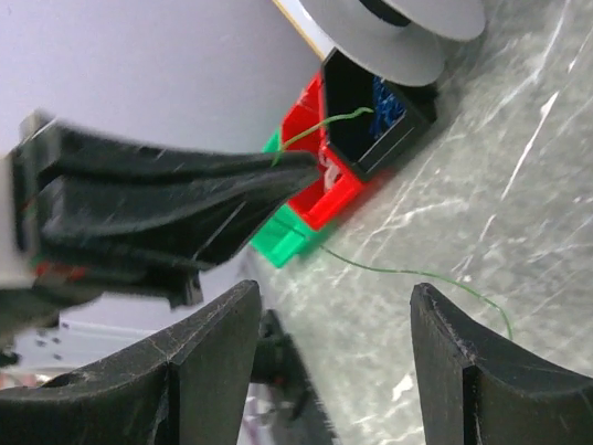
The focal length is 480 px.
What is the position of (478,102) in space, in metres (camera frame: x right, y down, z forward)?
(0.182, -0.120, 0.462)

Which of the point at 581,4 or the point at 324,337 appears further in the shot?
the point at 324,337

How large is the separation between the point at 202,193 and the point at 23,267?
0.086 meters

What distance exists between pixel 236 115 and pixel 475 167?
1.650ft

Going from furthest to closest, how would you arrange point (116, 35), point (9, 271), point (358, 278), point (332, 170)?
1. point (116, 35)
2. point (332, 170)
3. point (358, 278)
4. point (9, 271)

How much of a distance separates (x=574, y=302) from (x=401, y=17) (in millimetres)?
310

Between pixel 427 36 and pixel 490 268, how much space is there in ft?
0.884

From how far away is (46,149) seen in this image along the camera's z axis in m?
0.215

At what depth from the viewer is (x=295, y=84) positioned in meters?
0.849

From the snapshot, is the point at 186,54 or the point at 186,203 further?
the point at 186,54

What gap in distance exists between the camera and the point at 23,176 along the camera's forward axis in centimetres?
22.1

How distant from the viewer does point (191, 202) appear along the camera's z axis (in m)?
0.230

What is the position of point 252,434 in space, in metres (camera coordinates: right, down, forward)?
(-0.068, 0.334, 0.762)

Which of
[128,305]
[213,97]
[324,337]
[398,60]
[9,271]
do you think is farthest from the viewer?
[128,305]

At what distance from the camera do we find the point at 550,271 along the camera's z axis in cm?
34.5

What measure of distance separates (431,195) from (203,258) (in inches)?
11.96

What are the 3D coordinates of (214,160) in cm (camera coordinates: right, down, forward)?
(-3.9, -3.0, 24.1)

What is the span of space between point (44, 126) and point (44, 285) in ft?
0.255

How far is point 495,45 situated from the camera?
457 millimetres

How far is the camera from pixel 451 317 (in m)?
0.102

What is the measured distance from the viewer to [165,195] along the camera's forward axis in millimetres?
227

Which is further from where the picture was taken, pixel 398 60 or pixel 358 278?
pixel 358 278

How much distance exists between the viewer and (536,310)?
34.8 cm
